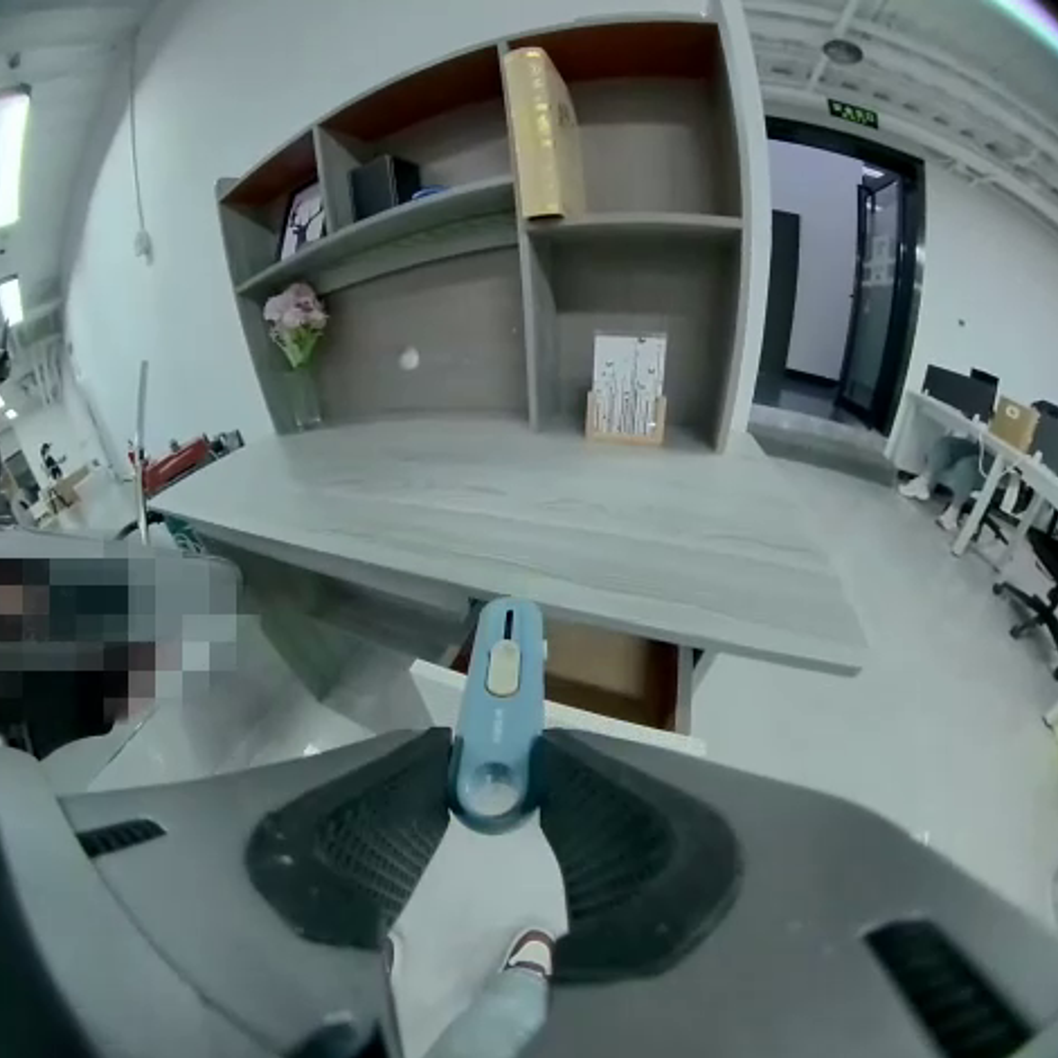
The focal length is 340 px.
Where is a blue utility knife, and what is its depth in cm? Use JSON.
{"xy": [498, 703], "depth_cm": 12.5}
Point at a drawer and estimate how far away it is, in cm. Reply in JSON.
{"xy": [602, 669], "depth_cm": 31.4}
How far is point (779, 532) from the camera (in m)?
0.24
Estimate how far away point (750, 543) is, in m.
0.23
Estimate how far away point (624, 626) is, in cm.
19.1
